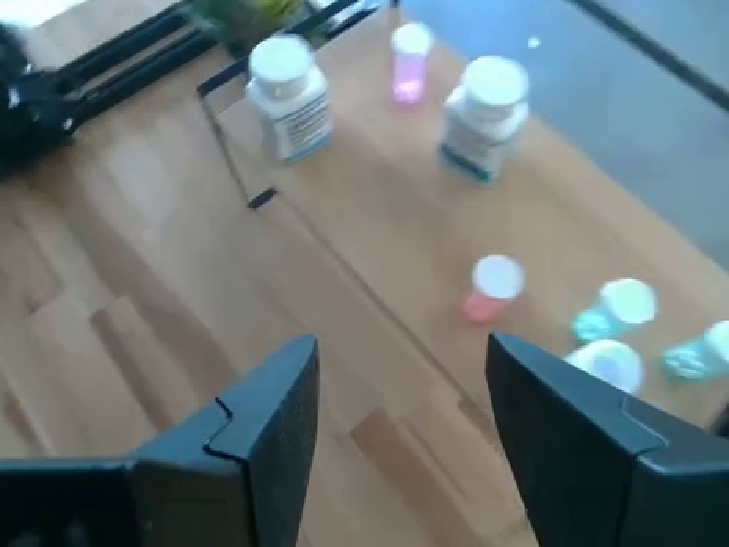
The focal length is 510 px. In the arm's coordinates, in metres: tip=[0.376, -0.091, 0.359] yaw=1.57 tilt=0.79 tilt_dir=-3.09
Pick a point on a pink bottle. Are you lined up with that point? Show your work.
Pink bottle: at (409, 61)
Spot straight below the gripper: (398, 464)
Offset right in the picture ≈ 0.015 m
Offset up in the picture ≈ 0.259 m
Picture right, in the arm's axes = (cos(yaw), sin(yaw)) = (cos(1.57), sin(1.57)) = (0.001, 1.000)
Picture up, in the arm's axes = (-sin(yaw), cos(yaw)) = (-1.000, 0.001)
Move = offset right · picture right + offset up · picture up = 0.015 · (0.001, 1.000) + 0.259 · (-1.000, 0.001) = (-0.259, 0.015) m
Goal = tip + move = (0.376, -0.091) + (-0.259, 0.015) = (0.117, -0.076) m
Length of the move = √((-0.259)² + 0.015²) = 0.259 m
Lined up (within 0.02 m)? 0.259 ≥ 0.02, so no
